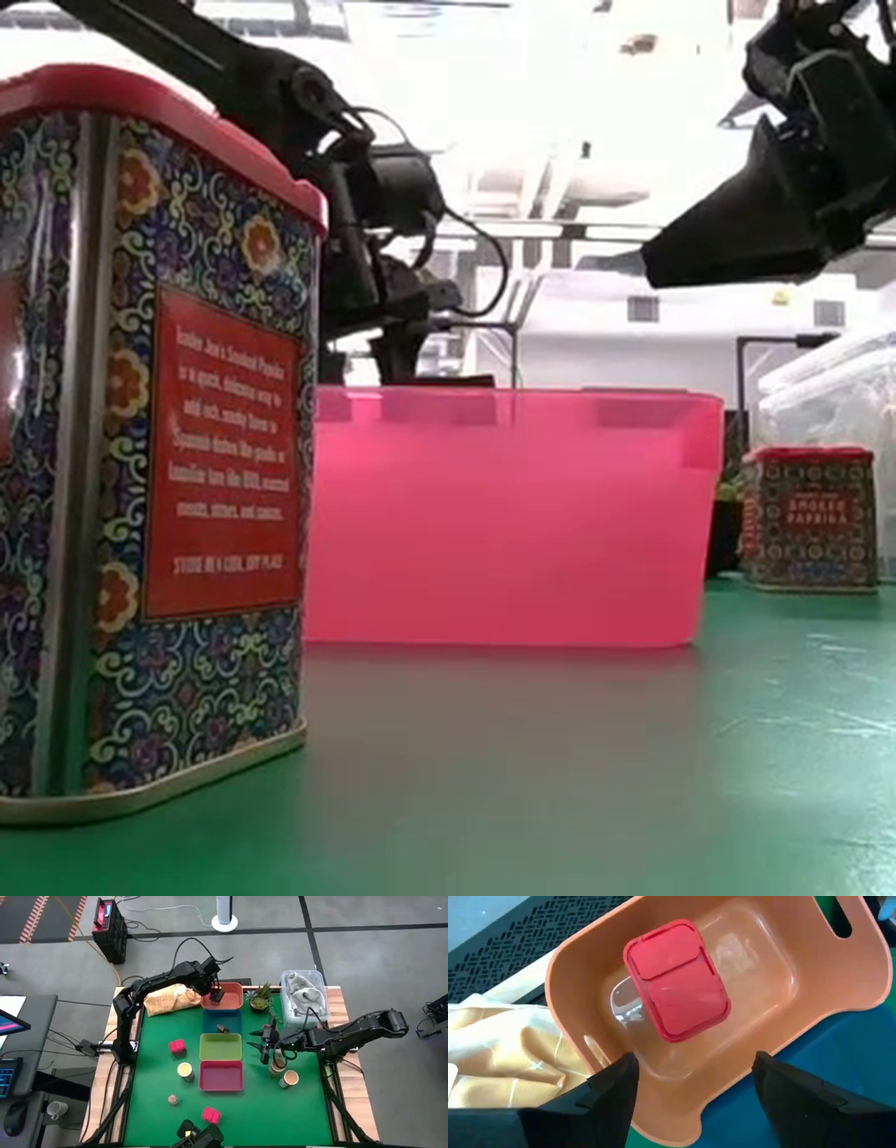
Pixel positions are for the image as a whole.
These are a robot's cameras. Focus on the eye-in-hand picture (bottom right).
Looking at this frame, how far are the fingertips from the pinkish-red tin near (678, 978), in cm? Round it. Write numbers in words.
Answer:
five centimetres
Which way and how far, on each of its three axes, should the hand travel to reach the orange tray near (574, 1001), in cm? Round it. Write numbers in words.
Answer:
seven centimetres to the left, two centimetres up and three centimetres forward
